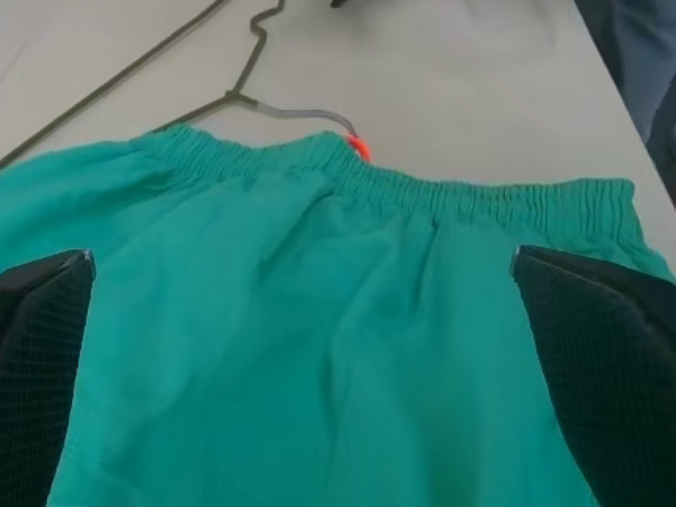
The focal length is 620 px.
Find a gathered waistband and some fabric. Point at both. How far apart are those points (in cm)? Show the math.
Gathered waistband: pixel (584, 206), depth ≈ 25.6 cm
Fabric: pixel (311, 405), depth ≈ 21.2 cm
Offset across the image ≈ 13.6 cm
Depth offset = 25.6 − 21.2 = 4.4 cm
Distance = √(offset across the image² + depth offset²) = √(13.6² + 4.4²) = 14.3 cm
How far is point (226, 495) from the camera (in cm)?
19.6
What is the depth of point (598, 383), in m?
0.079
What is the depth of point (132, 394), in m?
0.219
